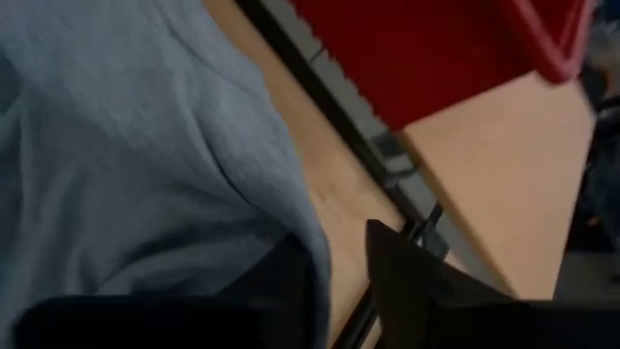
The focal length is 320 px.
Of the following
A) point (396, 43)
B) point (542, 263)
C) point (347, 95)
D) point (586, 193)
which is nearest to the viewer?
point (396, 43)

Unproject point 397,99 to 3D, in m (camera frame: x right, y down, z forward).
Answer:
(0.108, -0.096, 0.392)

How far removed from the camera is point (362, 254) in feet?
1.386

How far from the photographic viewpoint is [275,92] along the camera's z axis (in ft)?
1.316

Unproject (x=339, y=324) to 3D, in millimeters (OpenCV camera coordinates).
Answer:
(35, 181, 382)

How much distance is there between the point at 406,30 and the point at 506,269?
442mm

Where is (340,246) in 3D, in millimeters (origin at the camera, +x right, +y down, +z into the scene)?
(38, 91, 407)

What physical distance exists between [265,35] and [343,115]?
146mm

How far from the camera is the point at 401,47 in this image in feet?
1.123

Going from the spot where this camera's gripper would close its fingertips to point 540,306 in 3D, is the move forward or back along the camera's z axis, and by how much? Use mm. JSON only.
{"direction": "back", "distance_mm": 74}

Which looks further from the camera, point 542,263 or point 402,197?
point 542,263

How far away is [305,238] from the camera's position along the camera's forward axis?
86 millimetres

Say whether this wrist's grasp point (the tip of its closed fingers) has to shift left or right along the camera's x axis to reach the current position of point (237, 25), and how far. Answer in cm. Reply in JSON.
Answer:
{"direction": "left", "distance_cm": 10.2}

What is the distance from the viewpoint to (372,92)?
408mm

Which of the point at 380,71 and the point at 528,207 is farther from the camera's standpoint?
the point at 528,207

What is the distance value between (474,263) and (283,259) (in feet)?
1.824

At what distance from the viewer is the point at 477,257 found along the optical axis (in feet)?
1.731

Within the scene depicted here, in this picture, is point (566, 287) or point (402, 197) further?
point (566, 287)

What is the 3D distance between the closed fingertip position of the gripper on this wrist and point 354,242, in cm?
32.0

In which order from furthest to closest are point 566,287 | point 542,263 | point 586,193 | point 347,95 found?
1. point 566,287
2. point 586,193
3. point 542,263
4. point 347,95

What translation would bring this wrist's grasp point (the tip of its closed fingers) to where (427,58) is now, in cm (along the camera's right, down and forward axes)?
(11.4, -14.4, 22.5)

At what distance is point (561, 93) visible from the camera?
33.91 inches

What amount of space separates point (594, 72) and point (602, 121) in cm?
44.8

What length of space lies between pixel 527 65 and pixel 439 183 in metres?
0.233

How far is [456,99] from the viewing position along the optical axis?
1.142 ft

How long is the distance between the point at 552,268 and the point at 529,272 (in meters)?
0.099

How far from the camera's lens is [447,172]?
0.500 metres
